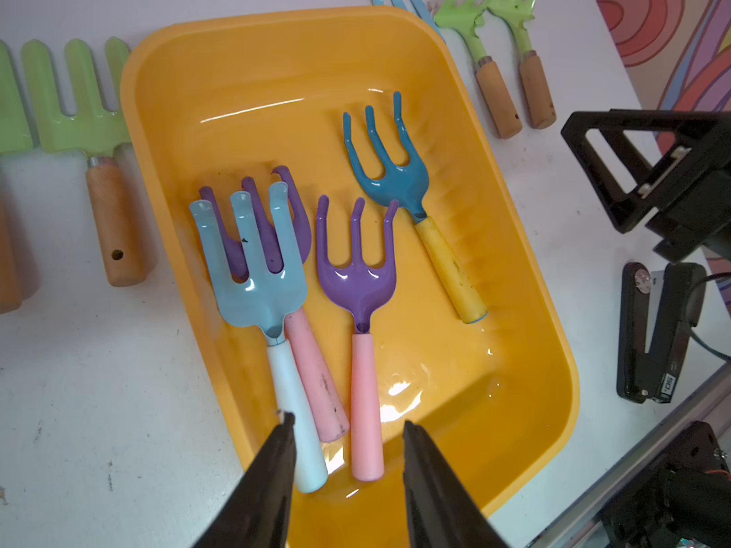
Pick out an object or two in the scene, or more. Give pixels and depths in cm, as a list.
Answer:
- teal rake (400, 181): 29.5 cm
- purple rake (303, 227): 24.3 cm
- pale blue rake (259, 284): 21.9 cm

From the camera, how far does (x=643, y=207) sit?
19.8 centimetres

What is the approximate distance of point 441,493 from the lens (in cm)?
6.8

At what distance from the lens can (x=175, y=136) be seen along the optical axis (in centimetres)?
22.9

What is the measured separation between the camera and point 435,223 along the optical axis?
1.013ft

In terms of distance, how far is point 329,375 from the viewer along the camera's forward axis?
9.25 inches

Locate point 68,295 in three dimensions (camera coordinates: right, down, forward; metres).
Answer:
(-0.206, 0.014, 0.198)

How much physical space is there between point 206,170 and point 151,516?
0.24 meters

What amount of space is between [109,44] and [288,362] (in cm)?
27.3

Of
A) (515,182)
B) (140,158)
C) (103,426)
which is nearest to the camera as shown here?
(140,158)

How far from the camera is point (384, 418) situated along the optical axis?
0.27 meters

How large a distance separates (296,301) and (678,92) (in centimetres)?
65.1

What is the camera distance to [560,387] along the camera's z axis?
25.8 cm

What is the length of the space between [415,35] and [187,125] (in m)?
0.20

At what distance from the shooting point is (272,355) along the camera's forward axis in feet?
0.70

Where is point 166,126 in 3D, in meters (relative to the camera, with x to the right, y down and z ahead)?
(-0.147, -0.102, 0.215)

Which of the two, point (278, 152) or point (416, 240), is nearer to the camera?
point (278, 152)

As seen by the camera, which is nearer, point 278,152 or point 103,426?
point 103,426
